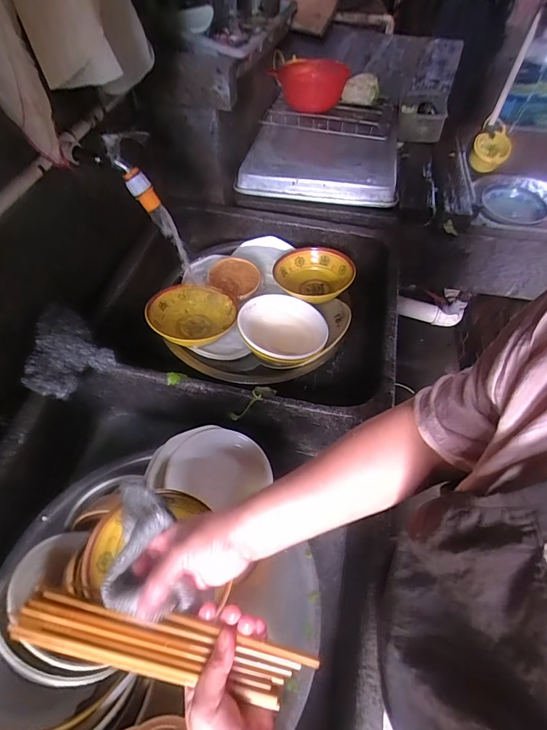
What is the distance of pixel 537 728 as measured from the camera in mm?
197

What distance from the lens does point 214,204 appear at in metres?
0.941

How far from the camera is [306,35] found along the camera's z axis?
3.149ft

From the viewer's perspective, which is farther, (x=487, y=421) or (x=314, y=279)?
(x=314, y=279)

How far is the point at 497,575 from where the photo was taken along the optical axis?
22.6 cm

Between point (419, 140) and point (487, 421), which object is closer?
point (487, 421)

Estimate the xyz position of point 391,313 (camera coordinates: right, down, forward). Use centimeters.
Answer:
(22.7, -9.8, 73.5)

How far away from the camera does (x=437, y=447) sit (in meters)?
0.311

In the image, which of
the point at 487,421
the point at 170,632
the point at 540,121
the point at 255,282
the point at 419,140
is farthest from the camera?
the point at 540,121

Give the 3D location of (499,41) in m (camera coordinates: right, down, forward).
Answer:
(0.566, -0.812, 0.963)

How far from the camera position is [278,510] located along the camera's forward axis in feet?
1.154

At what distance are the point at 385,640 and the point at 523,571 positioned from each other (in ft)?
0.531

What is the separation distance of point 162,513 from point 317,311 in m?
0.539

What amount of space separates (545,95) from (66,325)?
1.731 metres

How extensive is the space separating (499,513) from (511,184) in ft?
4.007

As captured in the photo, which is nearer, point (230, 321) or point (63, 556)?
point (63, 556)

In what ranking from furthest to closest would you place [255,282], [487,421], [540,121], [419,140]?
[540,121] → [419,140] → [255,282] → [487,421]

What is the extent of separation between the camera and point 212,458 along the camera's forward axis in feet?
1.923

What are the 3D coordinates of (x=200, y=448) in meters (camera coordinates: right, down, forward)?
(-0.113, 0.128, 0.587)

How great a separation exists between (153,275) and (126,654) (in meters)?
0.690

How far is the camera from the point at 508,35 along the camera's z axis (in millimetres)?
978

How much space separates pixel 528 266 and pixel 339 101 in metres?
0.701

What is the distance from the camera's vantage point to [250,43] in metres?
0.745
